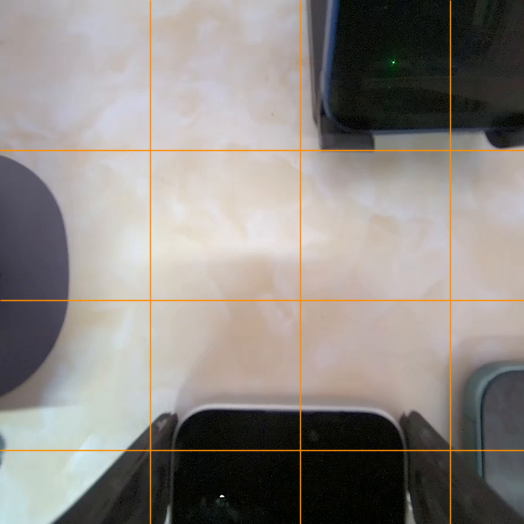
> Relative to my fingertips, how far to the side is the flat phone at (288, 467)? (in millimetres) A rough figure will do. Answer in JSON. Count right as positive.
{"right_mm": 1}
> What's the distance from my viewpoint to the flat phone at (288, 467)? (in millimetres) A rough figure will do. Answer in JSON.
{"value_mm": 92}
